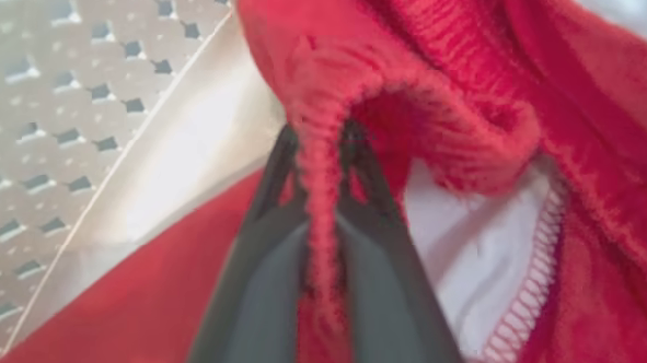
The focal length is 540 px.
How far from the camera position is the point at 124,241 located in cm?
16.0

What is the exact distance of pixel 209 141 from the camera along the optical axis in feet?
0.528

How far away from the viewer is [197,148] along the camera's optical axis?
6.33 inches

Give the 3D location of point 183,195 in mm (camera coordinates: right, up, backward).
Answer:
(-41, -4, -162)

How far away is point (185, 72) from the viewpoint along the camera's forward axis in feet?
0.494

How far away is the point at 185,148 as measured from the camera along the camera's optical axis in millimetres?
160

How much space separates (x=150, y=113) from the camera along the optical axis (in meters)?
0.149

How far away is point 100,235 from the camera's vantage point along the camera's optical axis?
157 mm

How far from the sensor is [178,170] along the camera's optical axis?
160 millimetres

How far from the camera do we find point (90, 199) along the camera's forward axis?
150mm
